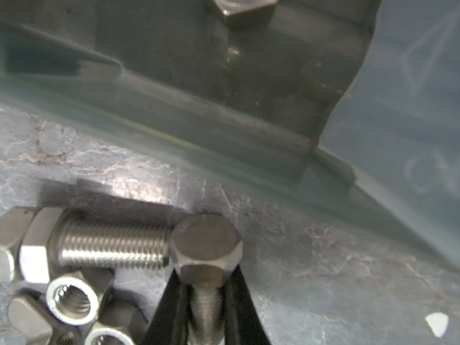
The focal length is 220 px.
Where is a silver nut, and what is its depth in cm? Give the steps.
Location: (86, 282)
Opposite edges: (46, 296), (106, 296)
Size in the image = 106 - 46 = 60 px
Actual size ≈ 2.6 cm
Distance from the camera = focal length × actual size / size in the image = 220 × 2.6 / 60 = 9.5 cm
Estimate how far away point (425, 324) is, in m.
0.096
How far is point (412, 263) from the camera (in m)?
0.090
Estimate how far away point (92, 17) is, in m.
0.076
